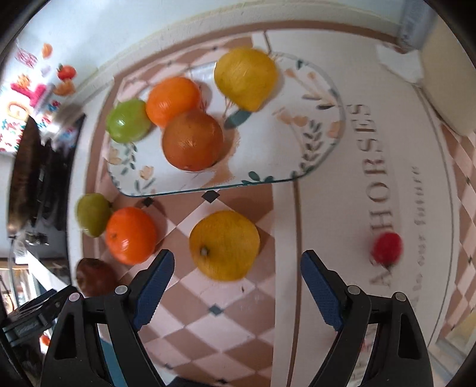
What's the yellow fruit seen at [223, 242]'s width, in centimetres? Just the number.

5.0

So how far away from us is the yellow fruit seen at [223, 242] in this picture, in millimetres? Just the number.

119

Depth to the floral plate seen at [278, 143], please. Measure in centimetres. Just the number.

16.4

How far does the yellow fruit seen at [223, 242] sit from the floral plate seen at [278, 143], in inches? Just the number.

4.1

